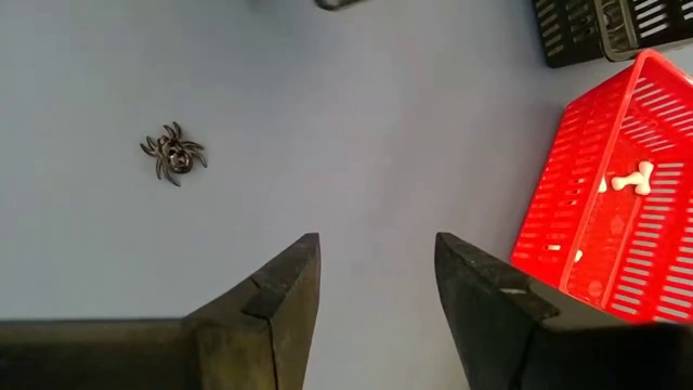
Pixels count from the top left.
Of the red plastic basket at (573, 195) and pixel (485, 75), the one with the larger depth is pixel (485, 75).
